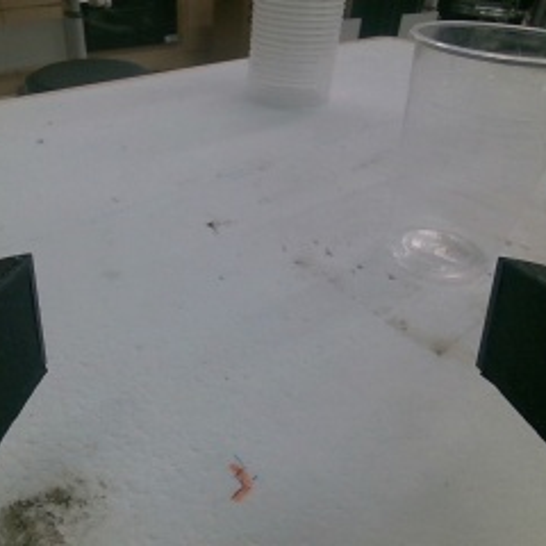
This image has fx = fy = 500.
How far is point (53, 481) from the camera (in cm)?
13.6
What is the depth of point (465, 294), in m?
0.209
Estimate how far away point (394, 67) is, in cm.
52.2
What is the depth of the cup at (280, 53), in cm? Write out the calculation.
True size: about 6.6 cm
Endpoints: (251, 53), (335, 53)
Apparent size = 335 - 251 = 84 px
Depth = focal length * true size / apparent size = 500 * 6.6 / 84 = 39.3 cm
